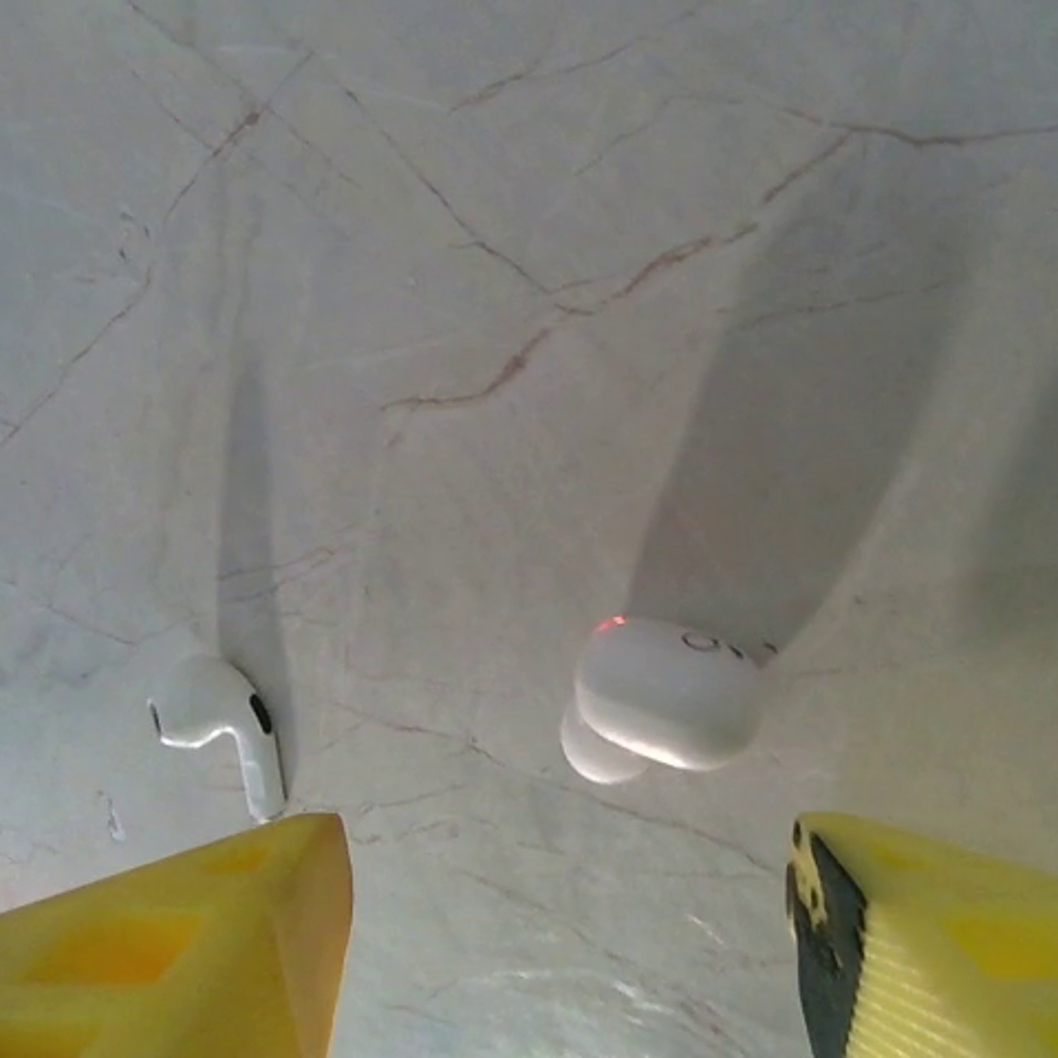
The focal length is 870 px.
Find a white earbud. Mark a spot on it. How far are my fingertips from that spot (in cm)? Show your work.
Where the fingertips would meet: pixel (567, 858), depth ≈ 9.3 cm
White earbud: pixel (203, 704), depth ≈ 14.7 cm
Ahead = object depth − fingertip depth = 14.7 − 9.3 = 5.4 cm
Right of the fingertips ≈ -6.1 cm
Down from the fingertips ≈ -0.6 cm
Distance = √(ahead² + right² + down²) = √(5.4² + (-6.1)² + (-0.6)²) = 8.2 cm
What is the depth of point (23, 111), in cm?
14.8
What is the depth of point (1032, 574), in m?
0.082
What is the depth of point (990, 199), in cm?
7.6
